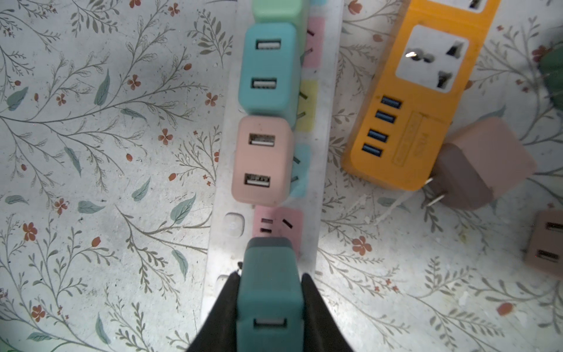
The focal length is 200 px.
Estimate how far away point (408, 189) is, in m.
0.125
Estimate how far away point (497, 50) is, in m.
0.147
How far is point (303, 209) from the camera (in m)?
0.135
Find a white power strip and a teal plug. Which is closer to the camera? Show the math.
White power strip: pixel (233, 214), depth: about 14.4 cm
Teal plug: pixel (270, 306), depth: about 7.3 cm
Compare the depths: 7.3 < 14.4
Closer to the camera: teal plug
